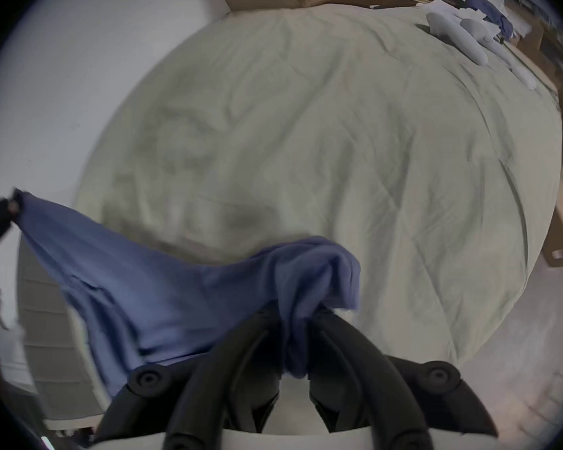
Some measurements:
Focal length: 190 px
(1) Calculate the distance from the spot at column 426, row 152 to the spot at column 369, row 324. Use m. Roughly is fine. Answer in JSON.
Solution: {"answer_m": 0.13}
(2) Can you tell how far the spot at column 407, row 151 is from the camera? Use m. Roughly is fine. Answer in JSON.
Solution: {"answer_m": 0.12}
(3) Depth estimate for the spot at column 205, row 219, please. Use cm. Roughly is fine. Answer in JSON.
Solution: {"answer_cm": 17}
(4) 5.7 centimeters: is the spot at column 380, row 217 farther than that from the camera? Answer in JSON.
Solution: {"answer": true}
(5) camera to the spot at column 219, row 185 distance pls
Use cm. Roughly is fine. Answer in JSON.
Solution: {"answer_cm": 17}
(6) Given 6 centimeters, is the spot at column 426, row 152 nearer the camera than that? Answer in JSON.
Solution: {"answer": false}
